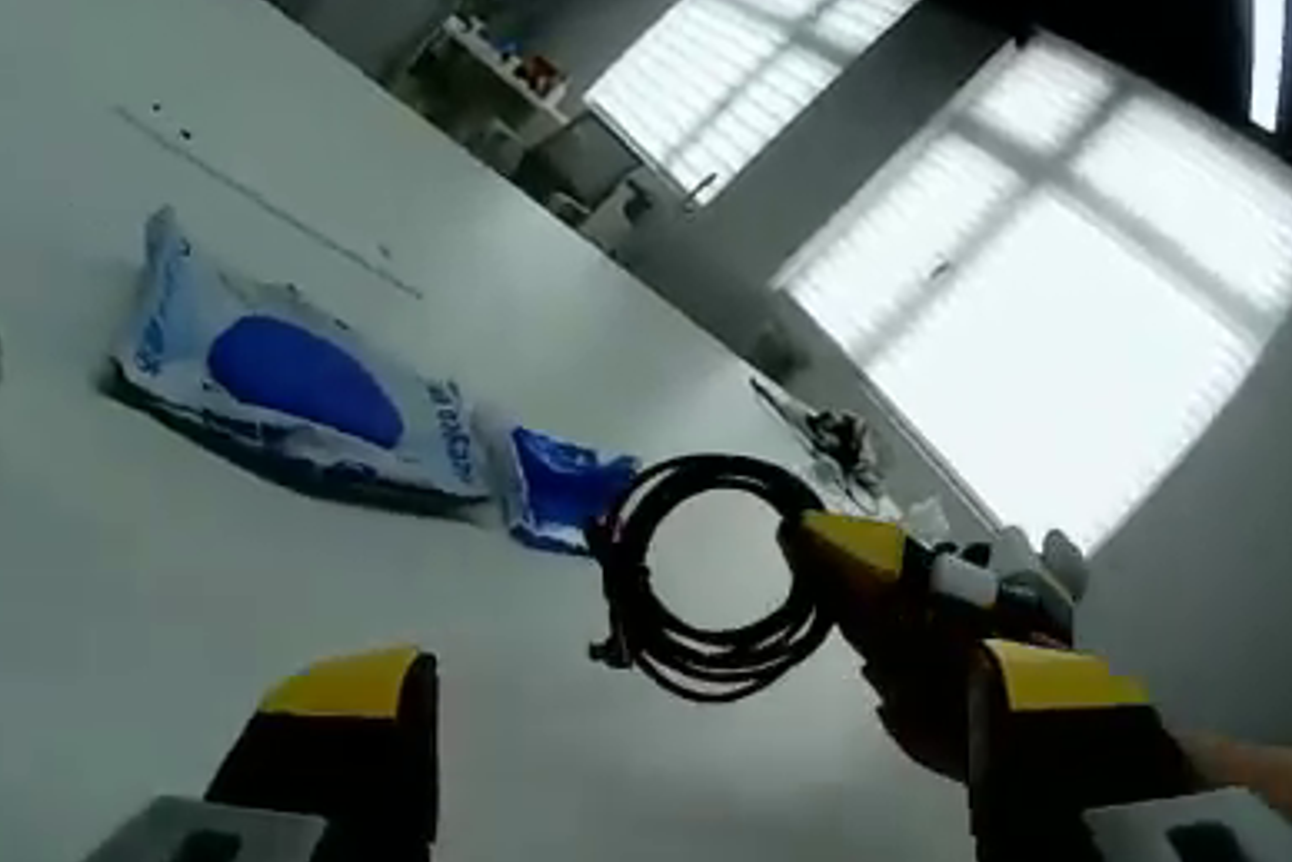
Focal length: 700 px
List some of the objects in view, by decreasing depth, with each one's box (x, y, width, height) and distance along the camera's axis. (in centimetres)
small blue packet: [483, 419, 156, 137], 42.5 cm
blue white wipes package: [113, 206, 376, 300], 27.5 cm

